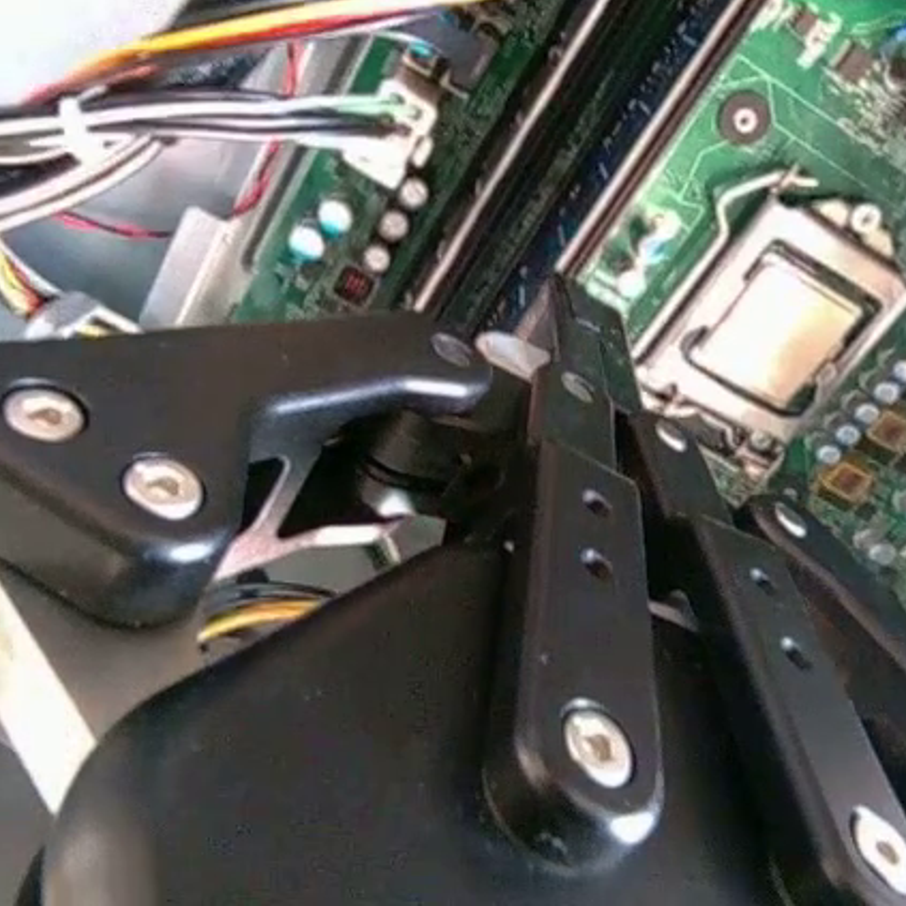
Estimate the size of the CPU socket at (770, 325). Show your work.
True size ~ 5.7 cm
Edges: (705, 418), (838, 232)
Size in pixels = sqrt((838 - 705)**2 + (418 - 232)**2) = 229 px
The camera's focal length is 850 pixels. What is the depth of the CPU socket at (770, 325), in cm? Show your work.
Distance = focal length * true size / size in pixels = 850 * 5.7 / 229 = 21.2 cm
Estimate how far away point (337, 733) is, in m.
0.064
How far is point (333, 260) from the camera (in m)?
0.207
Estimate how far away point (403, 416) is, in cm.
11.1
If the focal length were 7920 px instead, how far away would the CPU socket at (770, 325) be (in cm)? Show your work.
Distance = focal length * true size / size in pixels = 7920 * 5.7 / 229 = 197.1 cm
